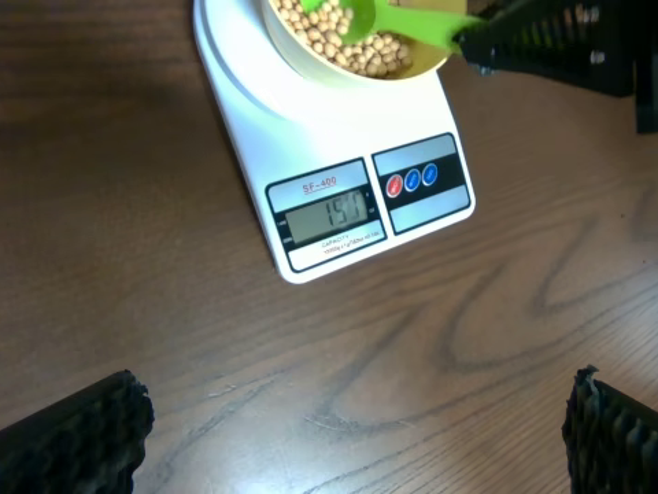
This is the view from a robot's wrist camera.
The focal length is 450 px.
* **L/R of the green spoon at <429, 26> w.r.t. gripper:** right
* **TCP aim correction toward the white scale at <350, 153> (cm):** left 0.7 and up 0.1
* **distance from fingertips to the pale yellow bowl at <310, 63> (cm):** 18.1
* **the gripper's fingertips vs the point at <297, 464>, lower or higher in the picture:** higher
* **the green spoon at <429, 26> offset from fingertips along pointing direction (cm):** 18.0
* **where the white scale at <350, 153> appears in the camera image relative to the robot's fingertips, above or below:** above
